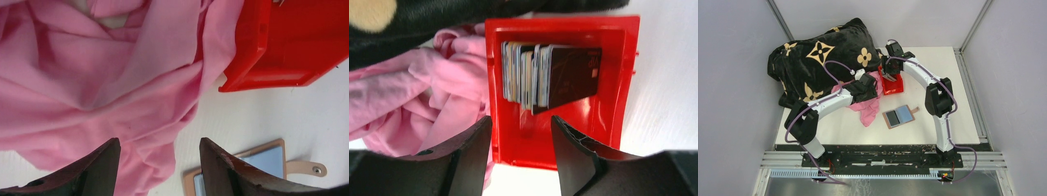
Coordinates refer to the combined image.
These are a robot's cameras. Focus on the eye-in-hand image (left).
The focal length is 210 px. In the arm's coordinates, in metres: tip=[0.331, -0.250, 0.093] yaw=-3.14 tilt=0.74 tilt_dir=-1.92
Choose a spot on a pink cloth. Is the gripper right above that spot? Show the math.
Pink cloth: pixel (51, 96)
Spot straight below the gripper: (143, 125)
Error right in the picture ≈ -0.075 m
Error up in the picture ≈ 0.032 m
Picture right, in the arm's axes = (cos(yaw), sin(yaw)) = (cos(-3.14), sin(-3.14)) = (-1.000, -0.002)
Picture up, in the arm's axes = (-sin(yaw), cos(yaw)) = (0.002, -1.000)
Move = error right * picture right + error up * picture up = -0.075 * (-1.000, -0.002) + 0.032 * (0.002, -1.000) = (0.075, -0.032) m
Target = tip + move = (0.331, -0.250) + (0.075, -0.032) = (0.406, -0.282) m
Distance to move = sqrt(0.075^2 + (-0.032)^2) = 0.082 m
Lined up (within 0.02 m)? 0.082 >= 0.02, so no
